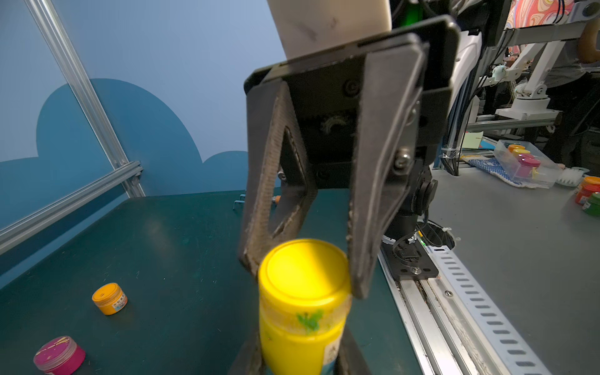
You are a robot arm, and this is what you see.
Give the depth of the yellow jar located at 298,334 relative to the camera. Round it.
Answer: Around 6 centimeters
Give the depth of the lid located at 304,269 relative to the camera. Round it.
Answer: Around 7 centimeters
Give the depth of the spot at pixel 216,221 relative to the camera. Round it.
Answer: Around 50 centimeters
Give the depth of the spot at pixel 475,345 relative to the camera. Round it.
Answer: Around 25 centimeters
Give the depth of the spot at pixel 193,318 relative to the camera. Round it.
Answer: Around 30 centimeters
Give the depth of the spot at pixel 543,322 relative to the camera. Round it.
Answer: Around 27 centimeters
